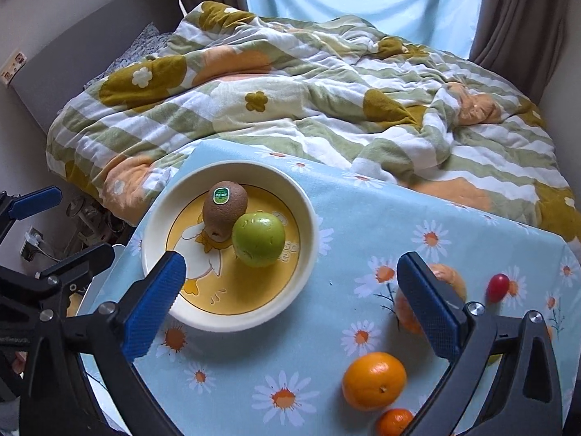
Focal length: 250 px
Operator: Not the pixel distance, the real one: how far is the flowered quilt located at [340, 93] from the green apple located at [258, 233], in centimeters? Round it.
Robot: Roughly 55 centimeters.
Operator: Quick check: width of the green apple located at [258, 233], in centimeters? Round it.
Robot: Roughly 5 centimeters.
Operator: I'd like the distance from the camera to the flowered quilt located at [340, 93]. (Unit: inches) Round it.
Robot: Roughly 26 inches.
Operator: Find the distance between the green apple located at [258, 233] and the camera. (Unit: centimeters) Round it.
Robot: Roughly 23 centimeters.
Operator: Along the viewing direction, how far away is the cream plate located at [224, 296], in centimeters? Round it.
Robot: Roughly 24 centimeters.
